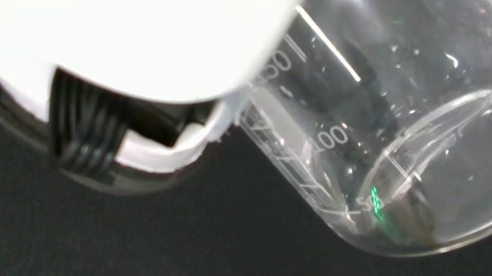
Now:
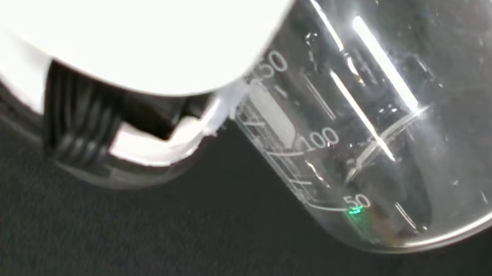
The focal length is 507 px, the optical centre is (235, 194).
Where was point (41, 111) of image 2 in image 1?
[46, 119]
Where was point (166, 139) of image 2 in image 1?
[171, 146]
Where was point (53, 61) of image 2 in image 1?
[58, 69]
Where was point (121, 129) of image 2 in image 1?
[127, 136]
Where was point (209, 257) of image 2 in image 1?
out of view
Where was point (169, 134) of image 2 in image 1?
[174, 141]
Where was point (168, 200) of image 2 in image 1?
[220, 264]
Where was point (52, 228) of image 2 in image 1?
out of view
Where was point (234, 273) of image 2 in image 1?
out of view
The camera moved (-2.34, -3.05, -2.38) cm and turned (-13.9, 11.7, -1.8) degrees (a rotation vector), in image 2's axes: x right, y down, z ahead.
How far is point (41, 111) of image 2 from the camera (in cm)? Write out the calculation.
Match in image 1: (46, 119)
Lens distortion: small
Without the rotation = (46, 119) rotated by (13.9, -11.7, 1.8) degrees = (-100, -40)
Shift in y = -40 − 111 = -151 px
Pixels from centre = -40 − 194 = -234 px
Depth = (focal length × move down − pixels from centre × move ahead) / shift = (507 × (-3.05) − (-234) × (-2.38)) / (-151) = (-1546.35 − 556.92) / (-151) = -2103.27 / (-151) = 13.9 cm
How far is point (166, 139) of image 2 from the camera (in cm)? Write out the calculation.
Match in image 1: (171, 146)
Lens distortion: small
Without the rotation = (171, 146) rotated by (13.9, -11.7, 1.8) degrees = (58, 6)
Shift in y = 6 − 139 = -133 px
Pixels from centre = 6 − 194 = -188 px
Depth = (focal length × move down − pixels from centre × move ahead) / shift = (507 × (-3.05) − (-188) × (-2.38)) / (-133) = (-1546.35 − 447.44) / (-133) = -1993.79 / (-133) = 15.0 cm
